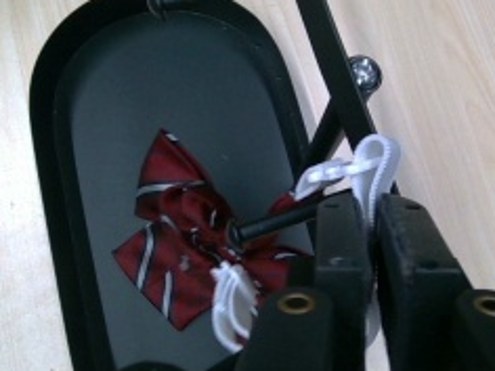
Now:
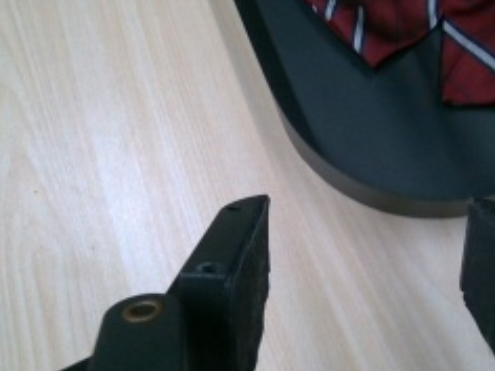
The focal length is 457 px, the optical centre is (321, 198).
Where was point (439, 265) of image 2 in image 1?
out of view
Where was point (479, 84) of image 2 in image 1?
hidden
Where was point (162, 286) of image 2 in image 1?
out of view
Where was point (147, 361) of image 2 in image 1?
on the gripper
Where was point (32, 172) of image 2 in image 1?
out of view
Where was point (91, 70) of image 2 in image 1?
out of view
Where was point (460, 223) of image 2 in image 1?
out of view
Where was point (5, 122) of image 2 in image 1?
out of view
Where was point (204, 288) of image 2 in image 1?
on the gripper
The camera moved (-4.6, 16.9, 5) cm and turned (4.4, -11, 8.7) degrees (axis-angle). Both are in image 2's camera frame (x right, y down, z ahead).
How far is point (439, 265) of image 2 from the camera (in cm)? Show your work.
Same point in image 1: out of view, so can't triangulate
Estimated depth ~ 20.4 cm
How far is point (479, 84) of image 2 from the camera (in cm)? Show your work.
Same point in image 1: hidden, so can't triangulate
Estimated depth ~ 21.7 cm
